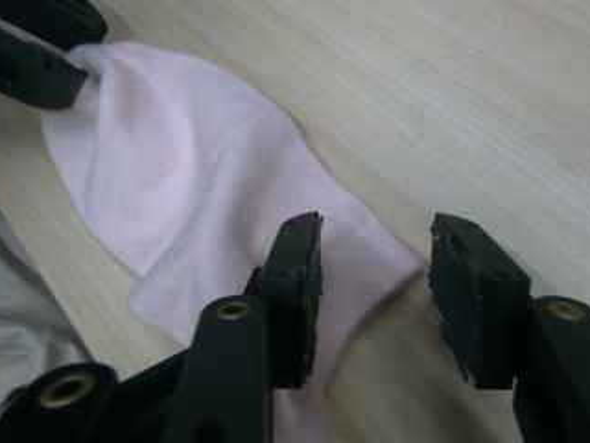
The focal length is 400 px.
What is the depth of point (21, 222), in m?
0.153
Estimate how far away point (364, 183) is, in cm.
13.0
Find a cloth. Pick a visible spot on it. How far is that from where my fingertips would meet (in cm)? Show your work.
Where the fingertips would meet: at (374, 244), depth: about 11.2 cm
Cloth: at (188, 167), depth: about 14.1 cm
Ahead = object depth - fingertip depth = 14.1 - 11.2 = 2.9 cm
Right of the fingertips: about -6.3 cm
Down from the fingertips: about -2.6 cm
Distance = sqrt(ahead^2 + right^2 + down^2) = sqrt(2.9^2 + (-6.3)^2 + (-2.6)^2) = 7.4 cm
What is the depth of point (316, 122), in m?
0.140
